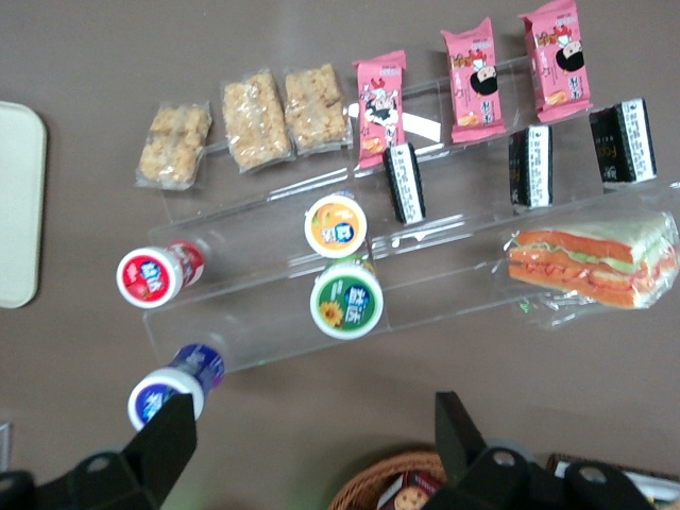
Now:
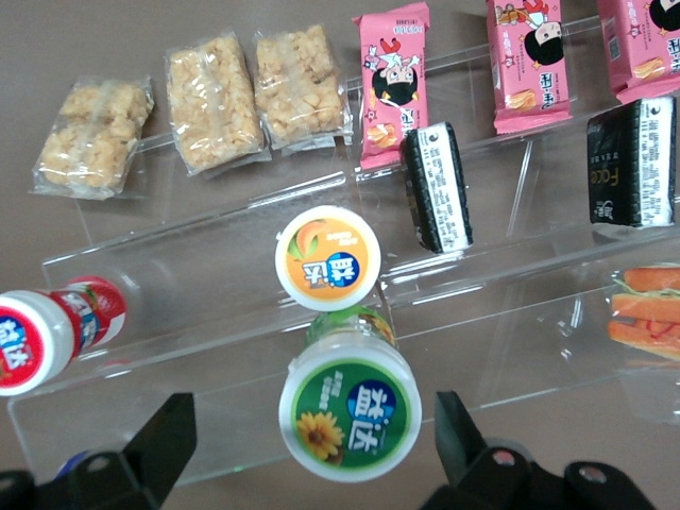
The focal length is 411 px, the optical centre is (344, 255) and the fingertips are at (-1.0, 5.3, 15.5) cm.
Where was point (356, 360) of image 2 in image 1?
[349, 275]
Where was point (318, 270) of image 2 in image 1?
[329, 233]
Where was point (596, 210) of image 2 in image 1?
[512, 196]
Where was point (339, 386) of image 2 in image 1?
[340, 288]
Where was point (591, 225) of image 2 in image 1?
[512, 206]
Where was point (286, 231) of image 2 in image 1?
[311, 210]
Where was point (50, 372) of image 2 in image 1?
[172, 294]
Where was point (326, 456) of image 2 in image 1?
[334, 325]
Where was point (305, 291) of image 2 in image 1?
[322, 246]
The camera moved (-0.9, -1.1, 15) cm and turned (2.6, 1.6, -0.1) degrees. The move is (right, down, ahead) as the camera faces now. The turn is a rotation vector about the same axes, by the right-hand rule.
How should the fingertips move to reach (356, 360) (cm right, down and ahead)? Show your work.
Same point in image 1: (349, 275)
Lens distortion: small
With the camera's turn undone = (349, 275) rotated by (-2.6, -1.6, 0.1) degrees = (337, 294)
Shift in y = 294 - 360 = -66 px
Pixels from centre = 294 - 255 = 39 px
Depth = (focal length * move down - pixels from centre * move ahead) / shift = (411 * (-1.1) - 39 * 15) / (-66) = (-452.1 - 585) / (-66) = -1037.1 / (-66) = 15.7 cm
Right of the camera = (x - centre x) * depth / focal length = (356 - 344) * 15.7 / 411 = 0.5 cm
Down from the camera = (y - centre y) * depth / focal length = (360 - 255) * 15.7 / 411 = 4.0 cm
Offset = (right, down, depth) - fingertips = (0.5, 4.0, 15.7) - (-1.0, 5.3, 15.5) = (1.5, -1.3, 0.2) cm
Would closing now pinch that exact spot? maybe
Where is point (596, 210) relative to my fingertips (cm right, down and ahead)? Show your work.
Same point in image 1: (512, 196)
Lens distortion: small
With the camera's turn undone = (512, 196) rotated by (-2.6, -1.6, 0.1) degrees = (498, 216)
Shift in x = 498 - 596 = -98 px
Pixels from centre = 498 - 344 = 154 px
Depth = (focal length * move right - pixels from centre * move ahead) / shift = (411 * (-0.9) - 154 * 15) / (-98) = (-369.9 - 2310) / (-98) = -2679.9 / (-98) = 27.3 cm
Right of the camera ~ 16.9 cm
Down from the camera ~ -3.0 cm
Offset = (right, down, depth) - fingertips = (16.9, -3.0, 27.3) - (-1.0, 5.3, 15.5) = (17.9, -8.3, 11.8) cm
Would closing now pinch that exact spot? no
